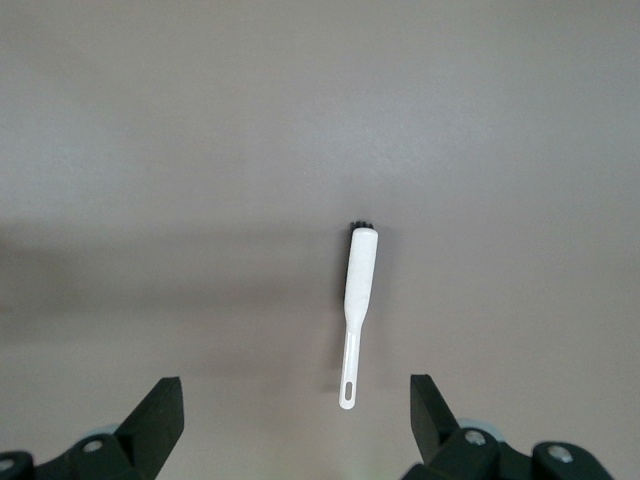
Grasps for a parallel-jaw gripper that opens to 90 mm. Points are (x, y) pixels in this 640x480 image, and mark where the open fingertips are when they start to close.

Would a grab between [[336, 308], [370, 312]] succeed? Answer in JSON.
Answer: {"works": true}

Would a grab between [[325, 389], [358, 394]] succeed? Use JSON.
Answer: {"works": false, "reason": "off_balance"}

